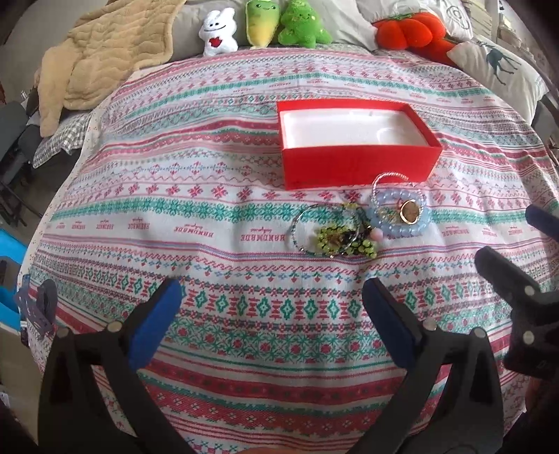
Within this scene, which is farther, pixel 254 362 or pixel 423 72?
pixel 423 72

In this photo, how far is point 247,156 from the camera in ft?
0.852

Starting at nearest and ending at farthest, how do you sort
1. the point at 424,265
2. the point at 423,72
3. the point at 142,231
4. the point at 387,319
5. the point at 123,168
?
1. the point at 387,319
2. the point at 424,265
3. the point at 142,231
4. the point at 123,168
5. the point at 423,72

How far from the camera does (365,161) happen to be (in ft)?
0.619

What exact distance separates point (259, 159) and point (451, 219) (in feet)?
0.802

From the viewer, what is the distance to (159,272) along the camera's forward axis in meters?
0.181

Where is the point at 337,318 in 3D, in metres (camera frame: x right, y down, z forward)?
(0.050, 0.074, 0.143)

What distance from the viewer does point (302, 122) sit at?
22.6cm

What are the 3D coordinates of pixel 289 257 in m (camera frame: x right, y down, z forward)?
(0.017, 0.033, 0.184)

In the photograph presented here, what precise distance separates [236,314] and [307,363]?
0.067 metres

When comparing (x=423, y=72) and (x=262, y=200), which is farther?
(x=423, y=72)

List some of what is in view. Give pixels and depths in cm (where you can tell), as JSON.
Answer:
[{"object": "open red box", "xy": [356, 163], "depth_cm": 19.2}, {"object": "gold ring", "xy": [409, 211]}, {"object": "blue bead bracelet", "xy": [401, 229]}, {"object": "thin clear bead bracelet", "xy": [387, 180]}]

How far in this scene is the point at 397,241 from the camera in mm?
174

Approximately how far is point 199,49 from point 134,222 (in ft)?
2.212

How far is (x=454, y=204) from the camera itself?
0.608 feet

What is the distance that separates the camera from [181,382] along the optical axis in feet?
0.393

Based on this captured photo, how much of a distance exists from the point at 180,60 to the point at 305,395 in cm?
89.1

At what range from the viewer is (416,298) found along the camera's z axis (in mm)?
139
